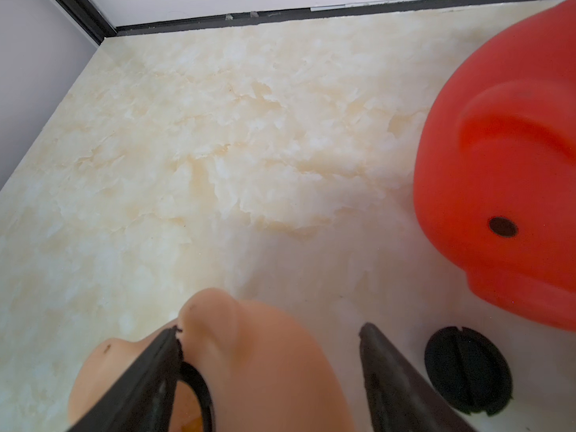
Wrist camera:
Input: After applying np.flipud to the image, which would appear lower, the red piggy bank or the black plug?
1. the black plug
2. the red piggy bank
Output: 2.
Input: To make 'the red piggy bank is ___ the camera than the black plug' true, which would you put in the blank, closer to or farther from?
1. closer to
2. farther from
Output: 1.
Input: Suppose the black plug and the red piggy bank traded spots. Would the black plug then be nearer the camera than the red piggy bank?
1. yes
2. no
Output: 1.
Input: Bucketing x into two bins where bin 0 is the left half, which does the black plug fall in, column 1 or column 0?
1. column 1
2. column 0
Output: 1.
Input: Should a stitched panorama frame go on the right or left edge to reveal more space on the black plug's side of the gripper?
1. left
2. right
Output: 2.
